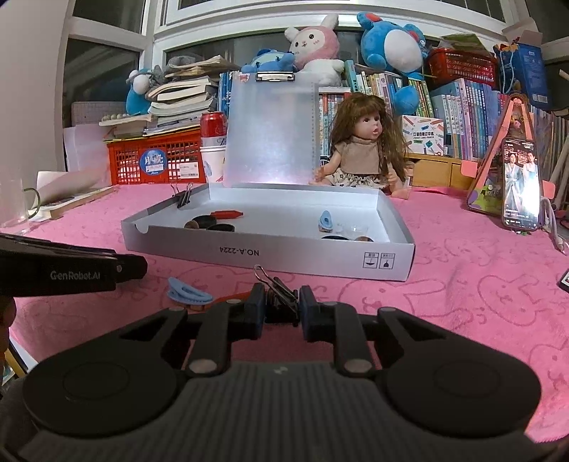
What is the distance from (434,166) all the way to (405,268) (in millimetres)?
499

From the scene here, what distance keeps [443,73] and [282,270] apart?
28.74 inches

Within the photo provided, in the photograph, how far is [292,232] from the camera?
317 mm

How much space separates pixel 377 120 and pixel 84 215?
0.63m

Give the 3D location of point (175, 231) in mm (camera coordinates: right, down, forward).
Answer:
(-101, 4, 242)

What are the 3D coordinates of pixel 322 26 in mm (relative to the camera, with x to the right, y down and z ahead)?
(126, -606, 629)

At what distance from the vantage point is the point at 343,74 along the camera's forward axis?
647 mm

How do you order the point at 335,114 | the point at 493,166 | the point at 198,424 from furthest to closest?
the point at 335,114 → the point at 493,166 → the point at 198,424

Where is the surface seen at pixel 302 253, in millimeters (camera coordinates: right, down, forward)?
(18, 22, 221)

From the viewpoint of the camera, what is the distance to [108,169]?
28.40 inches

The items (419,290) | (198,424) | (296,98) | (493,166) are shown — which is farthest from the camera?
(296,98)

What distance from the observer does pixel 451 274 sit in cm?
21.8

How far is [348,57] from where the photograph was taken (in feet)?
2.31

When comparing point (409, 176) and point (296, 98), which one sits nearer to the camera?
point (409, 176)

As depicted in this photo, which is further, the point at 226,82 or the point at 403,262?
the point at 226,82

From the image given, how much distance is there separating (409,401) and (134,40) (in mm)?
1144

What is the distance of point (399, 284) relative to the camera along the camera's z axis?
0.21 m

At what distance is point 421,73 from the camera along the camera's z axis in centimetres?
61.1

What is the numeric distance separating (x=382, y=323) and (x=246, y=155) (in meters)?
0.57

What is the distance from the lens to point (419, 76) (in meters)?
0.60

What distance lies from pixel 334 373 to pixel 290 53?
2.442ft

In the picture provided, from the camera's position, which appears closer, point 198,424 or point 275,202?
point 198,424

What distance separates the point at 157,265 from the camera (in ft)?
0.79
